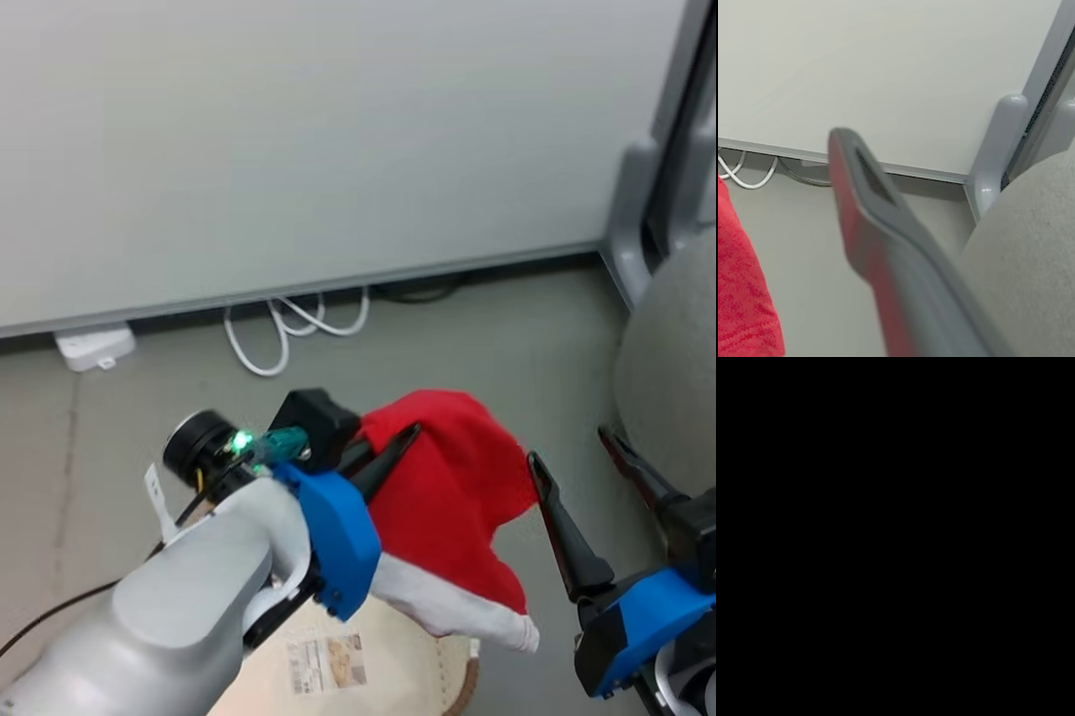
Q: How far away does the surface at (953, 114) sit from the point where this was shot? Tell me briefly.
A: The surface at (953, 114) sits about 743 mm away.
Q: Is the gap between the camera and the surface at (1049, 345) smaller than 860 mm? Reply YES or NO.
A: YES
Q: How far away from the viewer does the surface at (987, 146) sit? Tell me briefly.
A: About 785 mm.
Q: The surface at (809, 138) and the surface at (1054, 238): which of them is farther from the lens? Tell me briefly.
A: I'd go with the surface at (809, 138).
Q: camera to the surface at (1062, 117) distance pls
Tell me briefly.
A: That's 753 mm.
